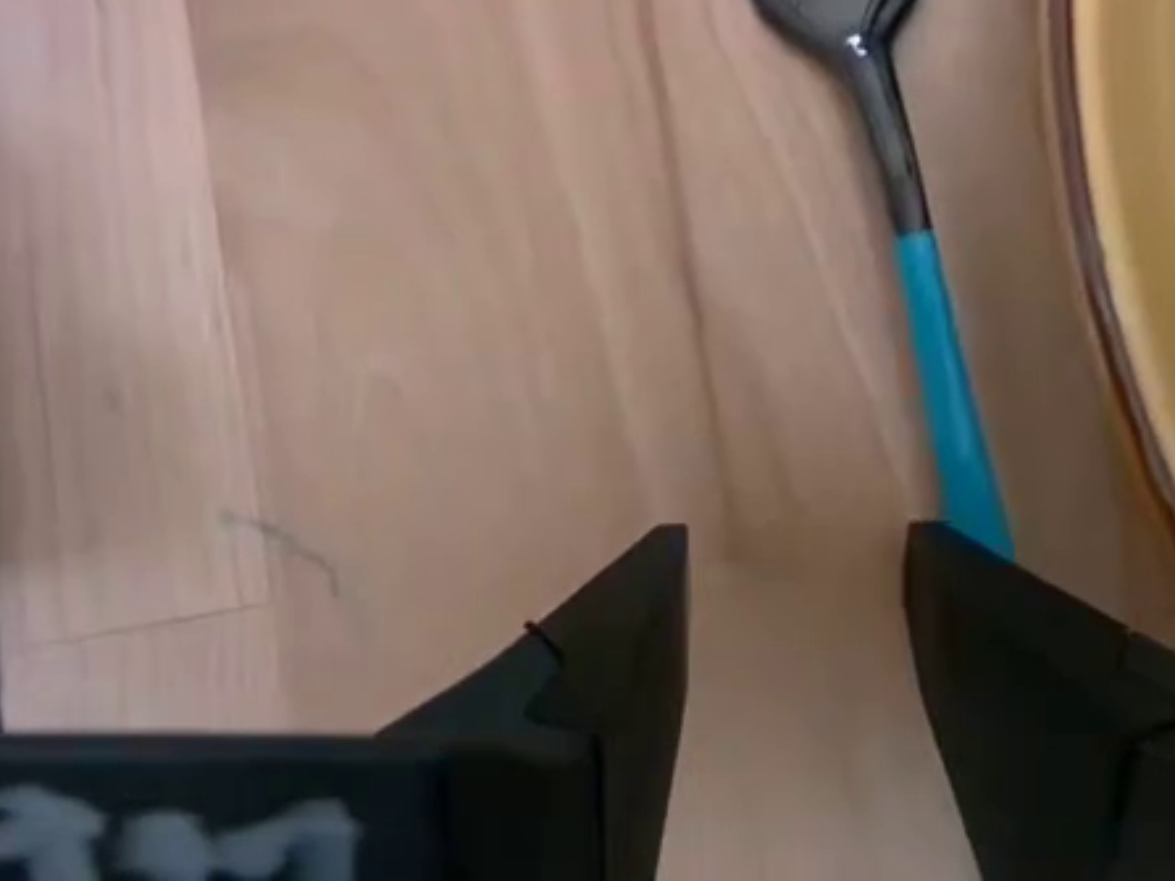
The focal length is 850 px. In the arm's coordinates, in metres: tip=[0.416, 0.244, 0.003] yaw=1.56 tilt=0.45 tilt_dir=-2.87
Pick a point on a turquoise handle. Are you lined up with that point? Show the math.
Turquoise handle: at (976, 514)
Going straight down, the gripper lands at: (799, 551)
Offset right in the picture ≈ 0.023 m
Offset up in the picture ≈ 0.006 m
Picture right, in the arm's axes = (cos(yaw), sin(yaw)) = (cos(1.56), sin(1.56)) = (0.011, 1.000)
Picture up, in the arm's axes = (-sin(yaw), cos(yaw)) = (-1.000, 0.011)
Move = offset right × picture right + offset up × picture up = 0.023 × (0.011, 1.000) + 0.006 × (-1.000, 0.011) = (-0.006, 0.023) m
Target = tip + move = (0.416, 0.244) + (-0.006, 0.023) = (0.410, 0.267) m
Distance to move = √((-0.006)² + 0.023²) = 0.024 m
Lined up (within 0.02 m)? 0.024 ≥ 0.02, so no
